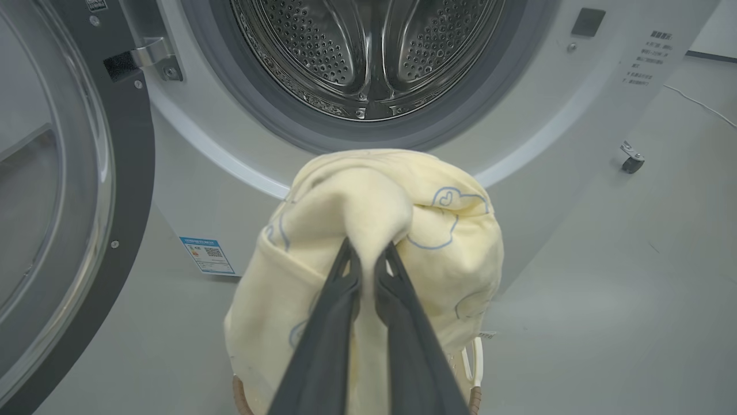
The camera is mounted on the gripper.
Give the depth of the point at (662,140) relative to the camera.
About 1.024 m.
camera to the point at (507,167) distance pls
About 0.345 m.
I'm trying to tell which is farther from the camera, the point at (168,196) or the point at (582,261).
The point at (582,261).
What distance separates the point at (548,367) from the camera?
About 0.479 m.
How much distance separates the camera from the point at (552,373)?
About 0.471 m.
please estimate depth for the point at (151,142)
About 0.284 m.
